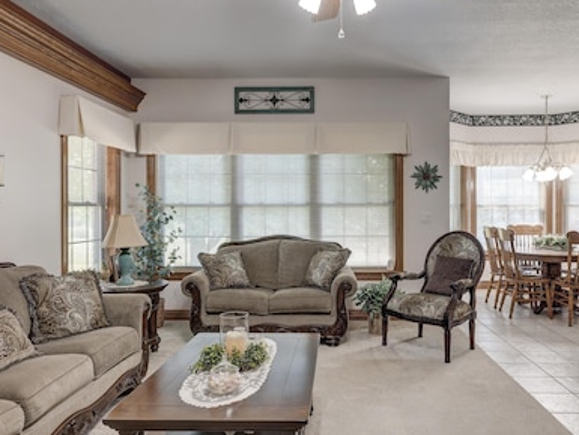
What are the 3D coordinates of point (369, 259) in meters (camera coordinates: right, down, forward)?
(0.91, 0.48, 5.62)

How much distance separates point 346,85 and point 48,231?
3.26 meters

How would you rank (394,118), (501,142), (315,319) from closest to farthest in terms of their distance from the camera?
1. (315,319)
2. (394,118)
3. (501,142)

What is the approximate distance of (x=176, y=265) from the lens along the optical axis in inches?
226

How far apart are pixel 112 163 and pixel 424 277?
3461 mm

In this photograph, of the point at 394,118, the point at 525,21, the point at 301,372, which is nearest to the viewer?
the point at 301,372

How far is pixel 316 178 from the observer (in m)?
5.64

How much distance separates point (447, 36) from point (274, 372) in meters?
3.11

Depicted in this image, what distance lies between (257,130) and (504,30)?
265 cm

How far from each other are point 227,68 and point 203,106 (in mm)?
605

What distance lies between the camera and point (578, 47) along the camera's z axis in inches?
169

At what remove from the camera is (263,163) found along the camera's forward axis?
18.6ft

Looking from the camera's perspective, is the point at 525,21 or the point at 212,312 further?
the point at 212,312

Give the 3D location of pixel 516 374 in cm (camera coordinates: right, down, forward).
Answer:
(173, 119, 371)

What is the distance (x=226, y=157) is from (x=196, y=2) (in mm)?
2327

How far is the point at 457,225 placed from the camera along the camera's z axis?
24.6 ft

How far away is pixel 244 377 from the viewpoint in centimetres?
236

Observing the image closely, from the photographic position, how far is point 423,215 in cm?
546

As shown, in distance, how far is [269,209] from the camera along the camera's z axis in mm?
5676

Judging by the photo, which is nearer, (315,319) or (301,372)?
(301,372)

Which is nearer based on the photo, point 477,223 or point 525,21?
point 525,21

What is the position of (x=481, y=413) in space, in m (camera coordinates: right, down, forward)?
(1.18, 1.20, 2.99)

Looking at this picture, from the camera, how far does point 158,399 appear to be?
217 cm
